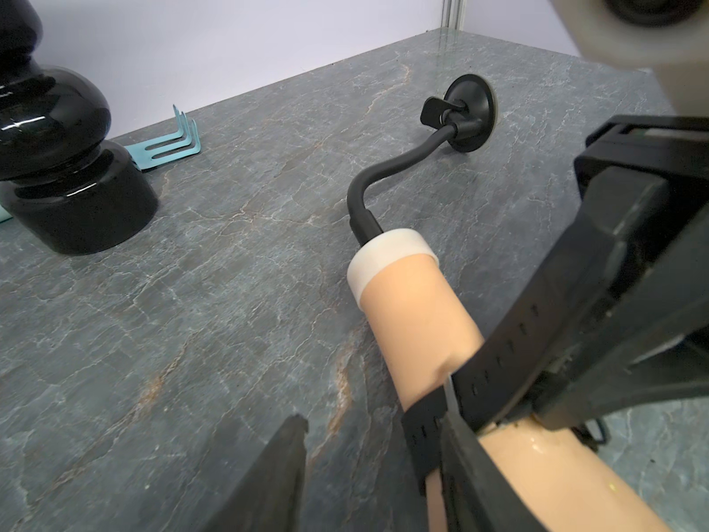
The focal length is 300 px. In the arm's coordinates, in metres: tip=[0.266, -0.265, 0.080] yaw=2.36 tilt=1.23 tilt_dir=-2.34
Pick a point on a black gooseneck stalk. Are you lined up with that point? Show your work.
Black gooseneck stalk: pixel (463, 115)
Where the gripper would land if lowered straight down: (375, 477)
Offset right in the picture ≈ 0.092 m
Offset up in the picture ≈ 0.266 m
Picture right, in the arm's axes = (cos(yaw), sin(yaw)) = (cos(2.36), sin(2.36)) = (-0.710, 0.704)
Picture up, in the arm's axes = (-sin(yaw), cos(yaw)) = (-0.704, -0.710)
Move = offset right · picture right + offset up · picture up = 0.092 · (-0.710, 0.704) + 0.266 · (-0.704, -0.710) = (-0.253, -0.124) m
Target = tip + move = (0.266, -0.265) + (-0.253, -0.124) = (0.013, -0.389) m
Length of the move = √((-0.253)² + (-0.124)²) = 0.282 m
Lined up (within 0.02 m)? 0.282 ≥ 0.02, so no
